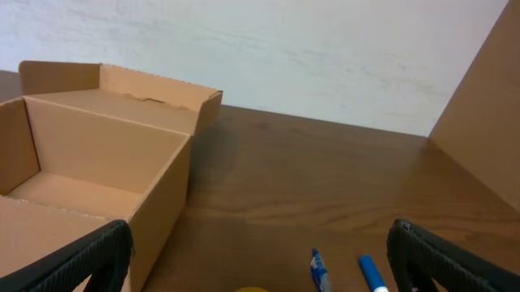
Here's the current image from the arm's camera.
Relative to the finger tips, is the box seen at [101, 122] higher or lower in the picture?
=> higher
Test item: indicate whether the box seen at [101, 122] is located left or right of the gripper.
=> left
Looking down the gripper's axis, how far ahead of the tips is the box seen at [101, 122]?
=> 199 millimetres
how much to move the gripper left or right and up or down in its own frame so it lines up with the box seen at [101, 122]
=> left 172 millimetres, down 27 millimetres
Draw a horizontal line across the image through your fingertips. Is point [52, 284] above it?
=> no
